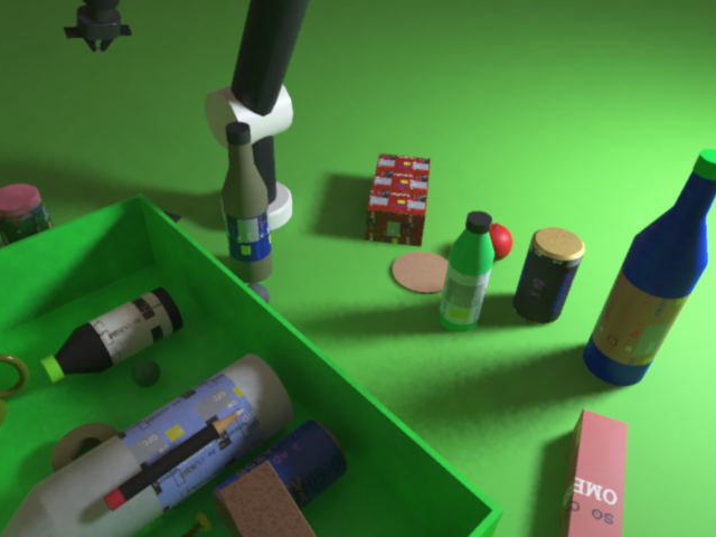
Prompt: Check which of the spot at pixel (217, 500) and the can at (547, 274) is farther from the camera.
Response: The can at (547, 274).

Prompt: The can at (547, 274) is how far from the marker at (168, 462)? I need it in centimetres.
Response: Around 49.5 cm.

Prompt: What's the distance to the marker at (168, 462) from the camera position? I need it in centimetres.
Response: Around 51.5 cm.

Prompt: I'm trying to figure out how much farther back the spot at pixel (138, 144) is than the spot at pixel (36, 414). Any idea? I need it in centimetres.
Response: Around 46.6 cm.

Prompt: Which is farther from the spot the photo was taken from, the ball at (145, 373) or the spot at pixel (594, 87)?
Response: The spot at pixel (594, 87).

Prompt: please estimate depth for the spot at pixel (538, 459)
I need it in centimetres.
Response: Around 64.7 cm.

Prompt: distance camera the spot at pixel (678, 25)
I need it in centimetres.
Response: Around 178.3 cm.

